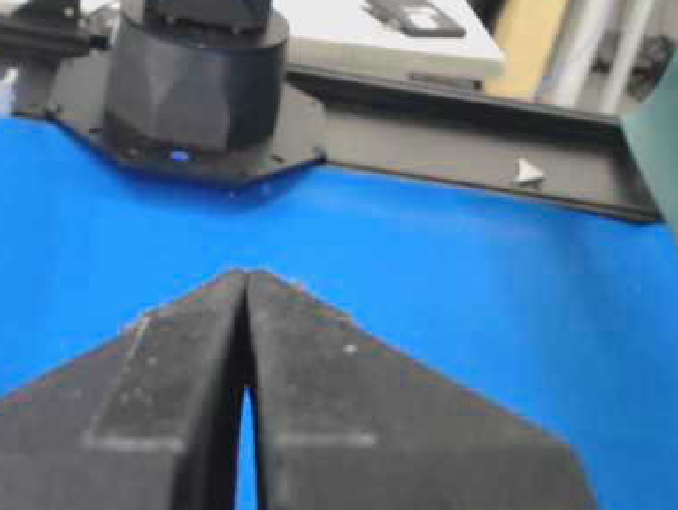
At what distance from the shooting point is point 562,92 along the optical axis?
2649 millimetres

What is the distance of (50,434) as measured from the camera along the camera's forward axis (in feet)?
0.27

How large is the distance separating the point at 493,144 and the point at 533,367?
0.983ft

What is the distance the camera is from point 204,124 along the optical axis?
781 millimetres

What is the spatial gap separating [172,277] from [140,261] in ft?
0.08

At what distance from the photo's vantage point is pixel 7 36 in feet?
2.96

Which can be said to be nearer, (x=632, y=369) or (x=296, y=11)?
(x=632, y=369)

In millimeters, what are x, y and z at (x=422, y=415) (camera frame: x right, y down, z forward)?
(6, 12, 88)

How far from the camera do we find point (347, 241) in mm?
755

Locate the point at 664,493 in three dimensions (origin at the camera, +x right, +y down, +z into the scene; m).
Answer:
(0.171, 0.125, 0.618)

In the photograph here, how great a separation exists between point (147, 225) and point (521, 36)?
6.449 feet

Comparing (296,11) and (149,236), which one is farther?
(296,11)

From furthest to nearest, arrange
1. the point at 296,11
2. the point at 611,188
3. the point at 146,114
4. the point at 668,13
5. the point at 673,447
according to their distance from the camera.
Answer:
the point at 668,13
the point at 296,11
the point at 611,188
the point at 146,114
the point at 673,447

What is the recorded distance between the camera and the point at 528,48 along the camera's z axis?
257.8 cm

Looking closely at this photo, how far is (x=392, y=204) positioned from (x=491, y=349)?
6.15 inches

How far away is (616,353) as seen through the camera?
2.367 feet

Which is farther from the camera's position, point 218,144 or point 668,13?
point 668,13

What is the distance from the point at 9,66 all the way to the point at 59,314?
328 mm

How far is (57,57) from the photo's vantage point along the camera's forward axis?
0.91 meters

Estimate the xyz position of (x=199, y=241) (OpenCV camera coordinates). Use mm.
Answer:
(-88, -8, 721)

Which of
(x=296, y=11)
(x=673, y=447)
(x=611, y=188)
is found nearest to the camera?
(x=673, y=447)

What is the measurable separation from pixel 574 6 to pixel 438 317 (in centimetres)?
201.7

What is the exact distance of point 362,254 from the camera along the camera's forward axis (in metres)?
0.74
